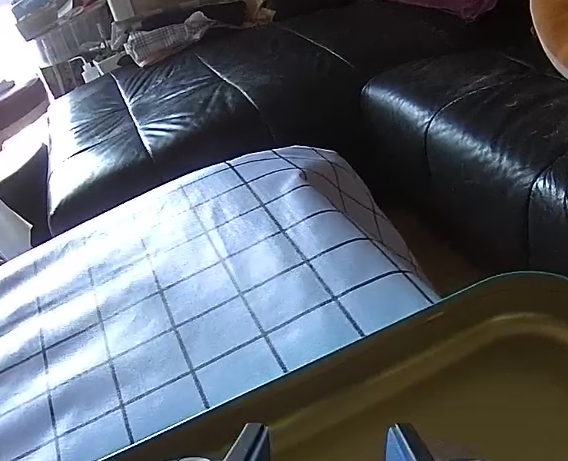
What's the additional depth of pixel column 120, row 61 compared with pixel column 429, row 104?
0.82m

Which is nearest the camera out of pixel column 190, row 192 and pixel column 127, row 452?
Pixel column 127, row 452

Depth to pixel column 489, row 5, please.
1.33m

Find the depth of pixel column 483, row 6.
1.34m

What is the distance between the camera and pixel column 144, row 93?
1.54m

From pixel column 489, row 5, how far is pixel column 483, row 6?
0.02m

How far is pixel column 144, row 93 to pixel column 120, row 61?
0.38m

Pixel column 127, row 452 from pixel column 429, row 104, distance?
0.92m

